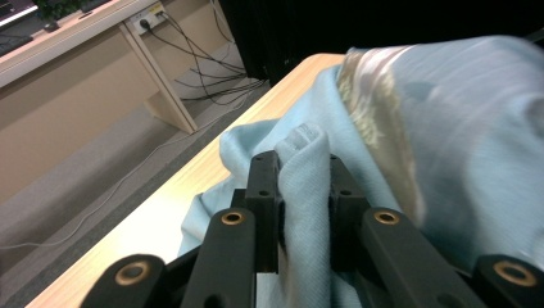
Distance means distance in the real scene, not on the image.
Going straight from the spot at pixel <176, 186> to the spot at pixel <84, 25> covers 1.206 metres.
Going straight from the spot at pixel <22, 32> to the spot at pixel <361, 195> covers 1.906 metres.
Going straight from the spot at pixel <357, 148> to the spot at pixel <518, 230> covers 0.063 metres.
